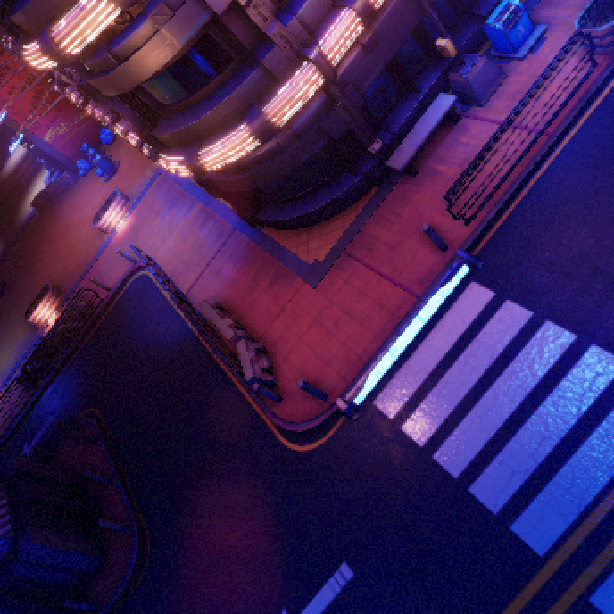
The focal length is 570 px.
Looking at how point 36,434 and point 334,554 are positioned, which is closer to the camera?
point 334,554

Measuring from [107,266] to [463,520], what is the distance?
2043 cm

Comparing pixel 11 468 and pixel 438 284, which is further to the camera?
pixel 11 468

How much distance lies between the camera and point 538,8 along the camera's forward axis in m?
16.9

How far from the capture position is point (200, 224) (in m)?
23.0

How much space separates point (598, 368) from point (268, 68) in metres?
9.83

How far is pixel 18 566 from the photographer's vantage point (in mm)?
15876

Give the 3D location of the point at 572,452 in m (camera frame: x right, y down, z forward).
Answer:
(4.80, 2.70, 11.44)

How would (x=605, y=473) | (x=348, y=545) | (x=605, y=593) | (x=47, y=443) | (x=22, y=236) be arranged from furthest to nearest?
1. (x=22, y=236)
2. (x=47, y=443)
3. (x=348, y=545)
4. (x=605, y=473)
5. (x=605, y=593)

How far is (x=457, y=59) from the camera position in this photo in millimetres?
15962

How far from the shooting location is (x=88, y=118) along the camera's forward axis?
34035mm

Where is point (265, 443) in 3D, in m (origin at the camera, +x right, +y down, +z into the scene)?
(-1.28, 3.80, 15.95)

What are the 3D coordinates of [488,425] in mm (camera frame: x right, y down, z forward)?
(3652, 2468, 12576)

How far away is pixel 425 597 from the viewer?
11.7 metres

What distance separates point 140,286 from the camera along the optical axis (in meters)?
24.3

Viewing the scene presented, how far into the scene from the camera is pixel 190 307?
2016 cm

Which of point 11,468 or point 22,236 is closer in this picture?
point 11,468

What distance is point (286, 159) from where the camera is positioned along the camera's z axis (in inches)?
637

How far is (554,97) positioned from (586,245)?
4.43m

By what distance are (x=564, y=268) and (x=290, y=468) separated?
8.04 metres

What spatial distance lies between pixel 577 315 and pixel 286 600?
899cm

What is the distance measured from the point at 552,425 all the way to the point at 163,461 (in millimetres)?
11662

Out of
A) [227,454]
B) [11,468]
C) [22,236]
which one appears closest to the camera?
[227,454]
